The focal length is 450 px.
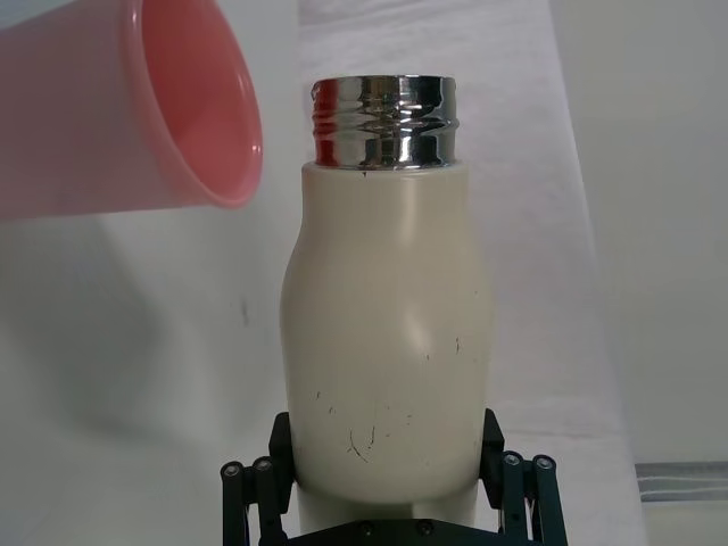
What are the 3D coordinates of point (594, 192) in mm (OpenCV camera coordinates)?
(379, -146, 743)

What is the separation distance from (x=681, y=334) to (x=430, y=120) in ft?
2.475

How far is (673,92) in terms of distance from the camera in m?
0.735

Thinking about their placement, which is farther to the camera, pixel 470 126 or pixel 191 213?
pixel 470 126

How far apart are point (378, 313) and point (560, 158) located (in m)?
0.482

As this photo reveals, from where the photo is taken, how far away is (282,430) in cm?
15.7

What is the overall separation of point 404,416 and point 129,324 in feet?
0.465

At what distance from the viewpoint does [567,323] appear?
48.4 cm

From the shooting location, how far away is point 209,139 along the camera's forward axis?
0.161m

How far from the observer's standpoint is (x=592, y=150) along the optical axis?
752 millimetres

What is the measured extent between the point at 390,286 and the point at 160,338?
154 millimetres

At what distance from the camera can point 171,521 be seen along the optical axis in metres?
0.210

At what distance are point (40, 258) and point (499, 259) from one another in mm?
440

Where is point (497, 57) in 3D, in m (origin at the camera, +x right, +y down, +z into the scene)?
(0.161, -0.276, 0.550)

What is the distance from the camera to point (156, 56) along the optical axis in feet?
0.479

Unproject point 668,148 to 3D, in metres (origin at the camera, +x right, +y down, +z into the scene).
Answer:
(0.494, -0.216, 0.727)

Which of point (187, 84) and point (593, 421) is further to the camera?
point (593, 421)

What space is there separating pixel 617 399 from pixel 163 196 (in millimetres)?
486

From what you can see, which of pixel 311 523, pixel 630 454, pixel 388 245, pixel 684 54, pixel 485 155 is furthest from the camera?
pixel 684 54

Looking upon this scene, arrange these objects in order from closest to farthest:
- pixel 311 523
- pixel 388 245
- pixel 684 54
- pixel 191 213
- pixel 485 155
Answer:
pixel 388 245 < pixel 311 523 < pixel 191 213 < pixel 485 155 < pixel 684 54

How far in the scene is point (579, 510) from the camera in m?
0.453

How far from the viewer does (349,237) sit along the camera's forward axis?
4.55 inches

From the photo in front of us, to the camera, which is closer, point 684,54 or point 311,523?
point 311,523
